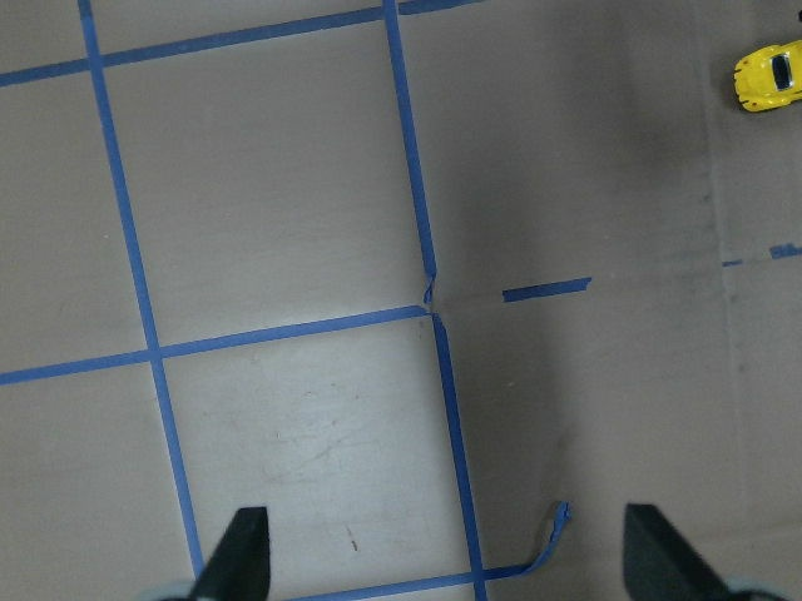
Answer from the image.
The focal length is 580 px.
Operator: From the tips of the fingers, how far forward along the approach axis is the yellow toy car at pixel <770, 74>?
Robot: 29.0 cm ahead.
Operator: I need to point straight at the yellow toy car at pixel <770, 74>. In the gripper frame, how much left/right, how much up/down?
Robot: It's 26.0 cm to the right and 19.8 cm up.
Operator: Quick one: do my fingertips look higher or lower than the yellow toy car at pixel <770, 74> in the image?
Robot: The fingertips are lower in the image.
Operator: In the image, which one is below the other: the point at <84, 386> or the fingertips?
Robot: The fingertips appear below the point at <84, 386> in the image.
